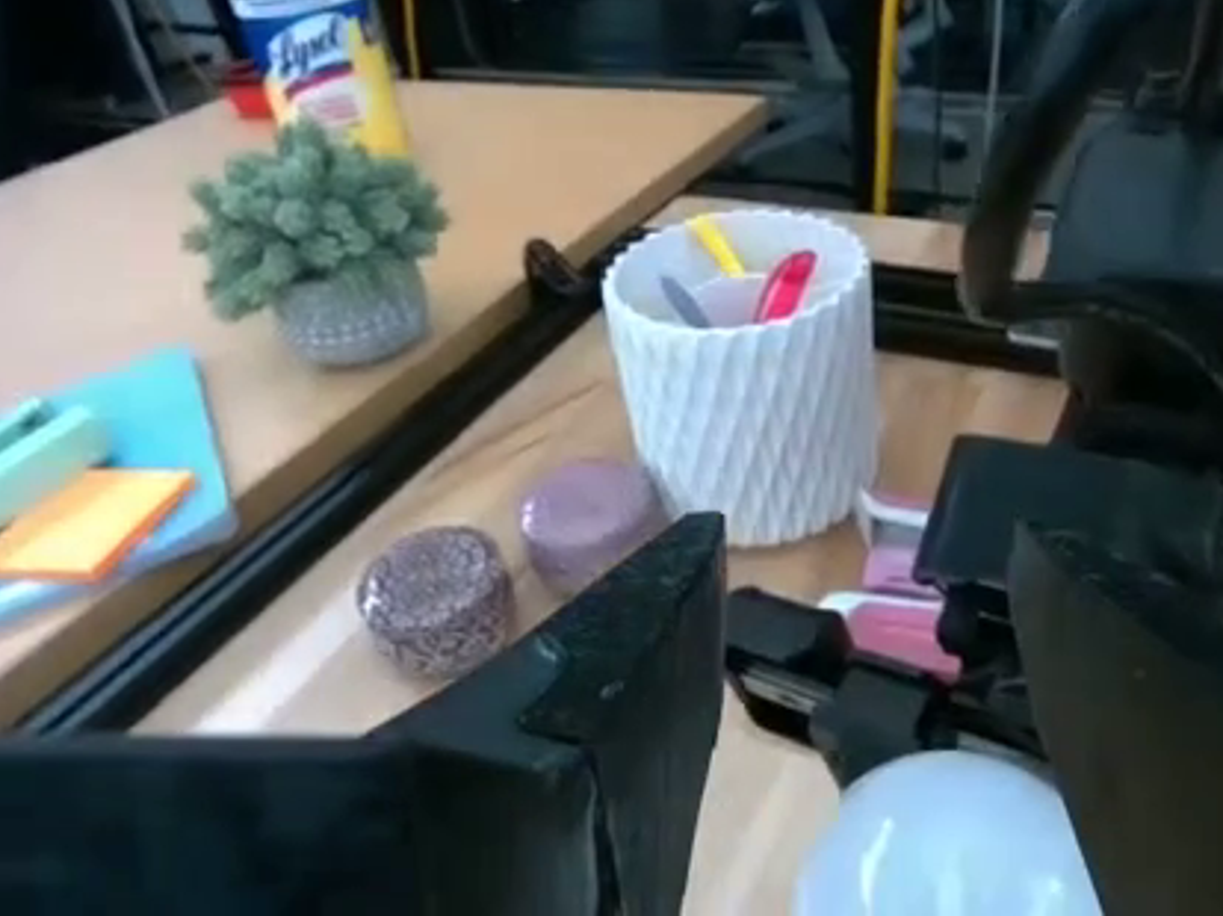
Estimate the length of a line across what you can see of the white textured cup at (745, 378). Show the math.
Actual size ≈ 11.1 cm
Edge pixels: (623, 384), (873, 372)
Size in pixels = √((873 - 623)² + (384 - 372)²) = 250 px
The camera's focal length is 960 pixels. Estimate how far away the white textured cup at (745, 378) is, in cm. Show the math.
Distance from the camera = focal length × actual size / size in pixels = 960 × 11.1 / 250 = 42.6 cm
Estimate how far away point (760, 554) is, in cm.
45.0
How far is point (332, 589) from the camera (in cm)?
45.8
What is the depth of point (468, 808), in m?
0.041
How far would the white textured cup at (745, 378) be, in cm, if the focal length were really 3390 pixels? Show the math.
Distance from the camera = focal length × actual size / size in pixels = 3390 × 11.1 / 250 = 150.5 cm
